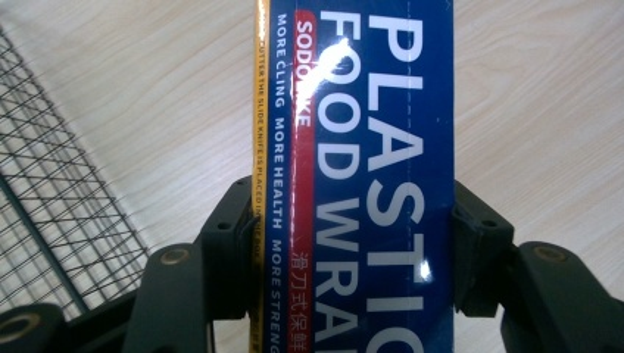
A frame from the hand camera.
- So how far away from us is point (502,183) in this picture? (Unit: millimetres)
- 219 mm
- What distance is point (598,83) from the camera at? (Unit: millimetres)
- 223 mm
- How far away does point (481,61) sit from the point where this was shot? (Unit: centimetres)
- 22.3 cm
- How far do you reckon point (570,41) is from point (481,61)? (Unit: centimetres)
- 6.4 cm
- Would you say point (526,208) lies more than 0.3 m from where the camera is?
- No
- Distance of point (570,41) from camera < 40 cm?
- Yes
